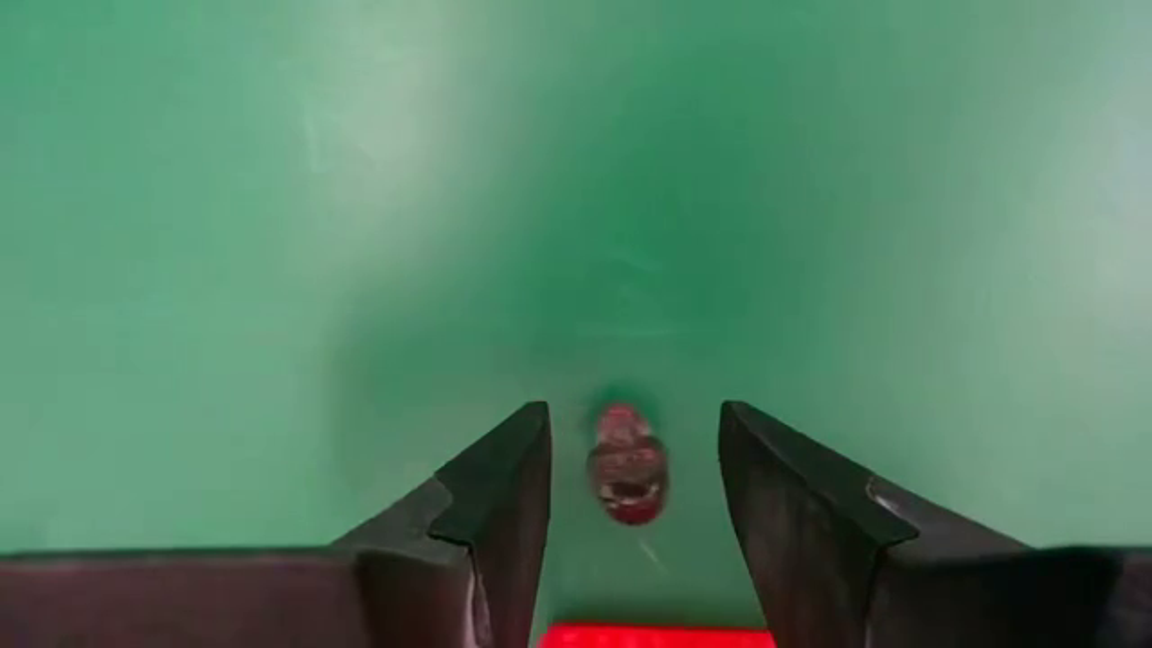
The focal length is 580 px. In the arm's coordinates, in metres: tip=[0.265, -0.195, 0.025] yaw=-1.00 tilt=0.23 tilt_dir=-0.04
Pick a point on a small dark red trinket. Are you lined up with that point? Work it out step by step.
Small dark red trinket: pixel (629, 463)
Where the gripper would land: (628, 418)
Offset right in the picture ≈ 0.000 m
Offset up in the picture ≈ -0.008 m
Picture right, in the arm's axes = (cos(yaw), sin(yaw)) = (cos(-1.00), sin(-1.00)) = (0.540, -0.841)
Picture up, in the arm's axes = (-sin(yaw), cos(yaw)) = (0.841, 0.540)
Move = offset right · picture right + offset up · picture up = 0.000 · (0.540, -0.841) + (-0.008) · (0.841, 0.540) = (-0.007, -0.004) m
New position = tip + move = (0.265, -0.195) + (-0.007, -0.004) = (0.258, -0.199) m
Length of the move = √((-0.007)² + (-0.004)²) = 0.008 m
Lined up (within 0.02 m)? 0.008 < 0.02, so yes
